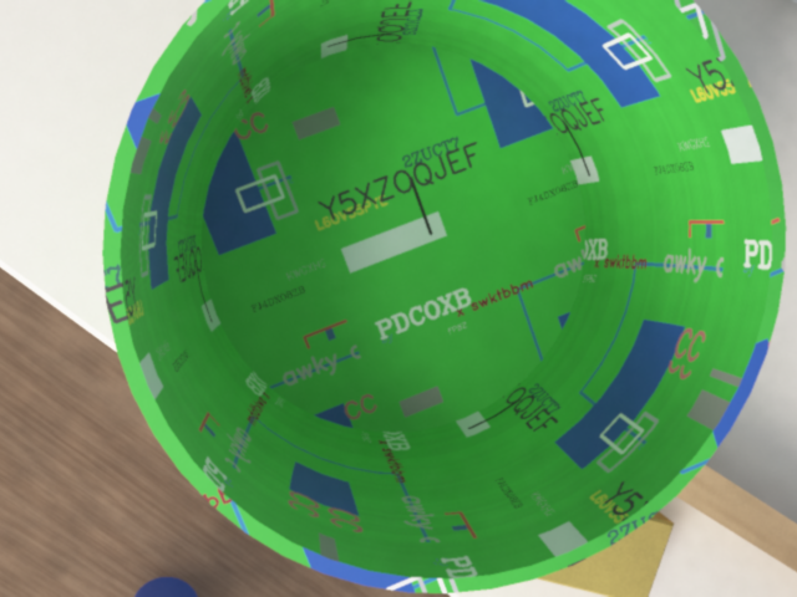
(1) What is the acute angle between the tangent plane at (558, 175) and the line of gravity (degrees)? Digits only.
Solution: 90
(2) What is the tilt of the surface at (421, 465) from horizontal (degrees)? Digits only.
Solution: 82
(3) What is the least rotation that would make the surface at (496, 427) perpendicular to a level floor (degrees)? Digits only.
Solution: 9
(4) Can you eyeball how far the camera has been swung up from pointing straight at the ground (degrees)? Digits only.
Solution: 11
